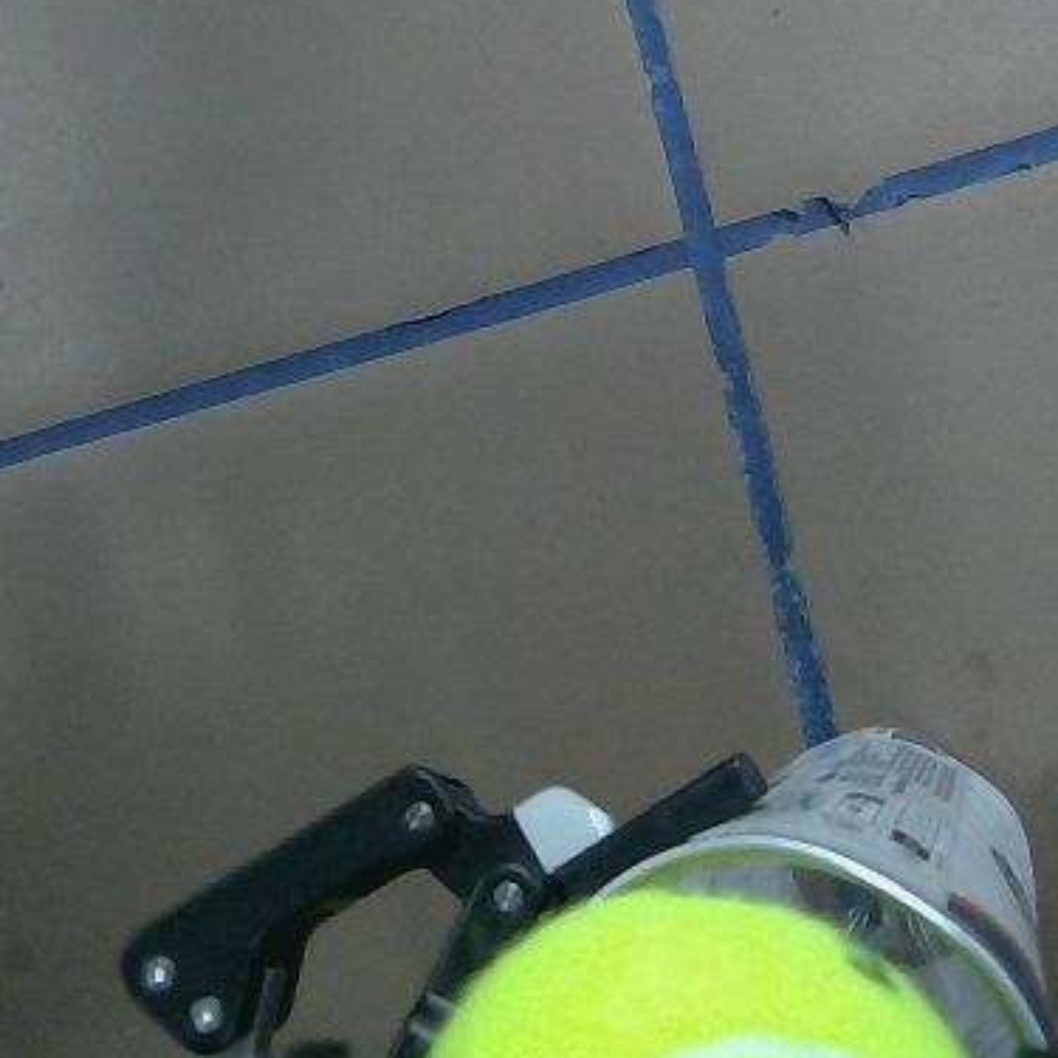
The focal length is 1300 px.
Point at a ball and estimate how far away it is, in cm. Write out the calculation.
Location: (636, 980)
Endpoints: (478, 977), (907, 977)
Apparent size = 907 − 478 = 429 px
Real size ≈ 5.1 cm
Depth = focal length × real size / apparent size = 1300 × 5.1 / 429 = 15.5 cm
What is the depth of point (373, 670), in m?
0.43
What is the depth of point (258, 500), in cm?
45.4
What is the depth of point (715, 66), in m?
0.42
